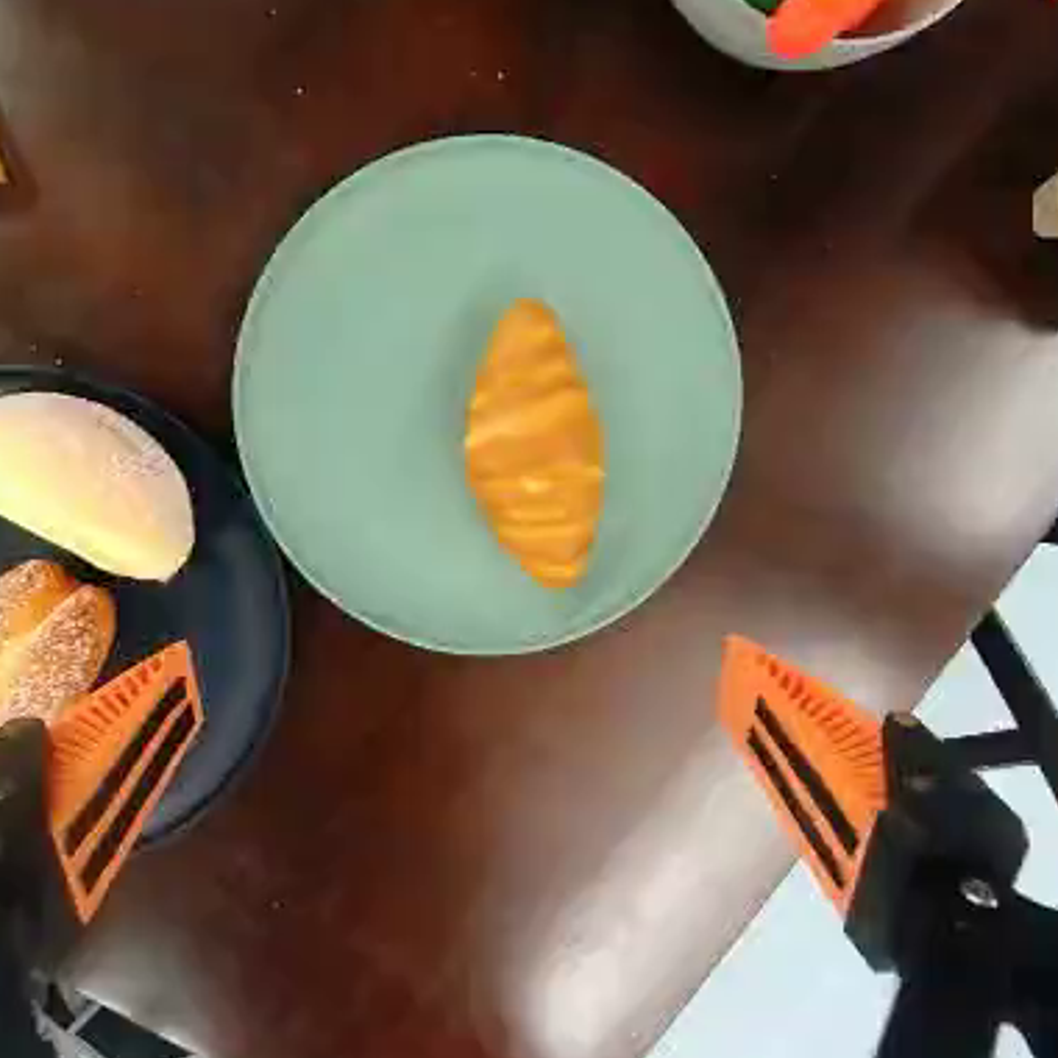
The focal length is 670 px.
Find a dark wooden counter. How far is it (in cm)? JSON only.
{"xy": [588, 878], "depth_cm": 38.3}
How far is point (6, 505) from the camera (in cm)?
28.4
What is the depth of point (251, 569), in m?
0.344
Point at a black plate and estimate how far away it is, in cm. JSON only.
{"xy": [254, 716], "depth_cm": 34.9}
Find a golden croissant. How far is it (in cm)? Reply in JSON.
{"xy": [535, 441], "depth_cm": 31.7}
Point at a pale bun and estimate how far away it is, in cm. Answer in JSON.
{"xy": [73, 485], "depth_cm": 28.3}
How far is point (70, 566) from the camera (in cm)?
33.2
